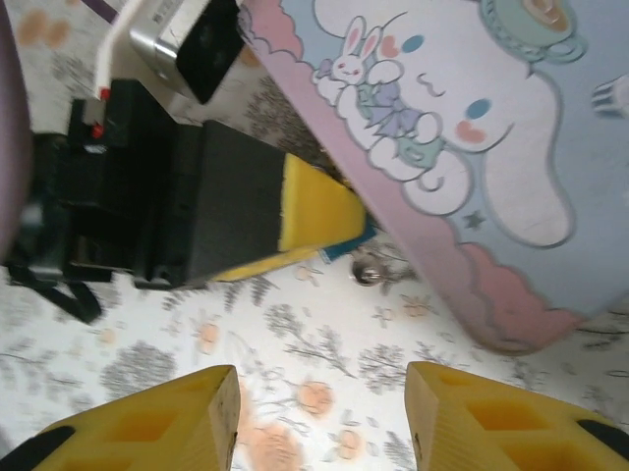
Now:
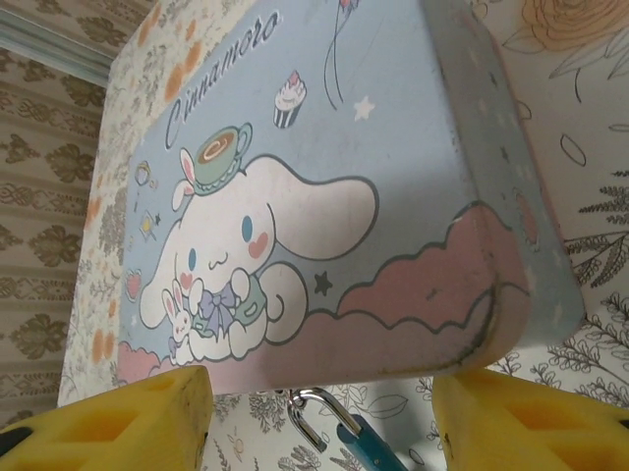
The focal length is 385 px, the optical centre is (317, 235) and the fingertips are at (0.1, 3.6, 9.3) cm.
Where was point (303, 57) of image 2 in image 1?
out of view
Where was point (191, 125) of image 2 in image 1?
out of view
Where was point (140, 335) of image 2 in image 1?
[301, 8]
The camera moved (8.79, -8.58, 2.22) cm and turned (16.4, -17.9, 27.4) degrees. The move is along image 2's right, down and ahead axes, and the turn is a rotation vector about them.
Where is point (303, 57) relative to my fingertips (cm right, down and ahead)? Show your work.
Match in image 1: out of view, so can't triangulate
Depth: about 10.8 cm
Right of the camera = (x - centre x) * depth / focal length = (303 - 317) * 10.8 / 385 = -0.4 cm
Down from the camera = (y - centre y) * depth / focal length = (57 - 235) * 10.8 / 385 = -5.0 cm
From the fingertips = (right, down, depth) - fingertips = (-0.4, -5.0, 10.8) - (0.1, 3.6, 9.3) = (-0.5, -8.6, 1.5) cm
If I closed now, would that point be between the fingertips? no
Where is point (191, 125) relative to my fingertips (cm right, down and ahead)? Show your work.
Match in image 1: out of view, so can't triangulate
Depth: about 15.5 cm
Right of the camera = (x - centre x) * depth / focal length = (191 - 317) * 15.5 / 385 = -5.1 cm
Down from the camera = (y - centre y) * depth / focal length = (125 - 235) * 15.5 / 385 = -4.4 cm
From the fingertips = (right, down, depth) - fingertips = (-5.1, -4.4, 15.5) - (0.1, 3.6, 9.3) = (-5.2, -8.0, 6.2) cm
If I closed now, would that point be between the fingertips? no
